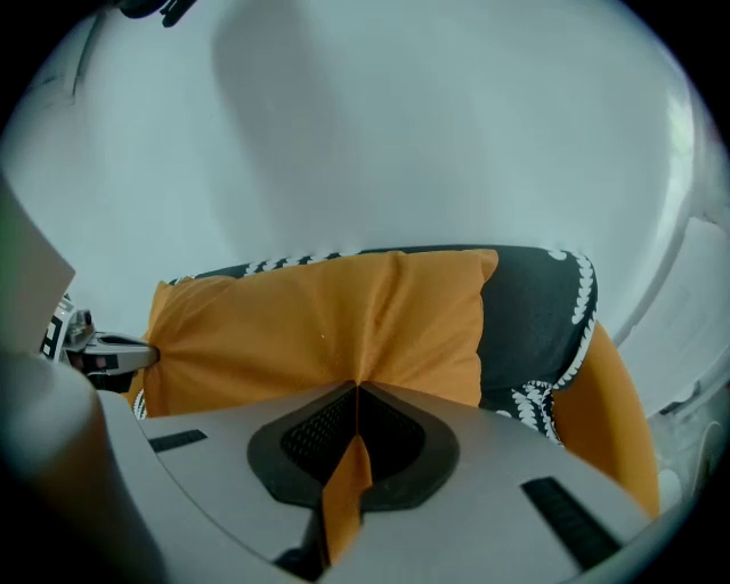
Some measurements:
hey which is further back, the spot at pixel x=332, y=248 or the spot at pixel x=479, y=202 The spot at pixel x=332, y=248.
Depth reading at the spot at pixel x=319, y=250? 34.5 centimetres.
Distance of the spot at pixel x=300, y=208 from the lens? 29.8 centimetres.
the depth at the spot at pixel x=413, y=187? 23.4 centimetres.
